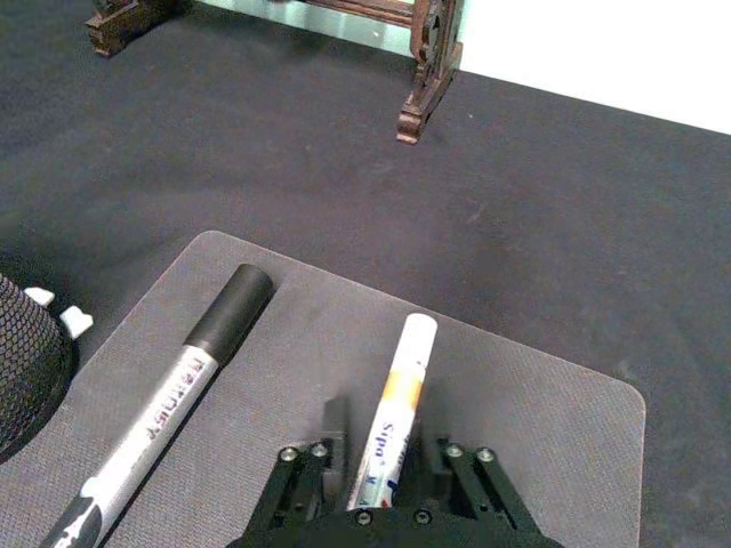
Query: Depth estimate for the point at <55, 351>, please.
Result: 18.8 cm
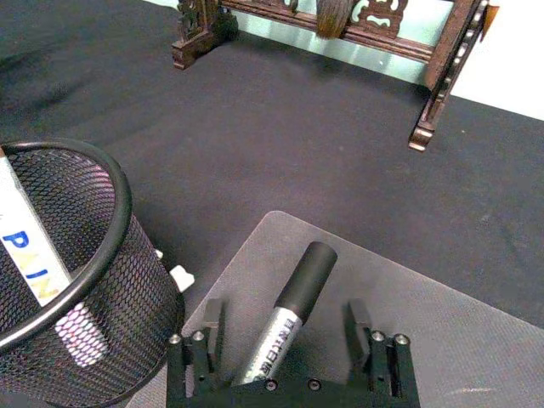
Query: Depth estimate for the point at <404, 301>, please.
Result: 19.3 cm
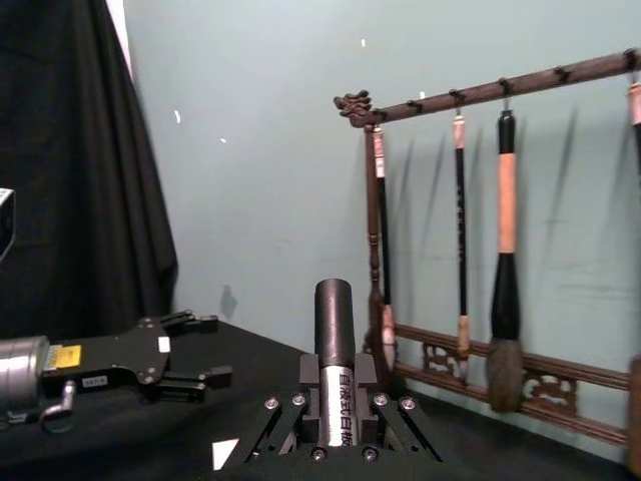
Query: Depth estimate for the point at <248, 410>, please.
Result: 47.7 cm
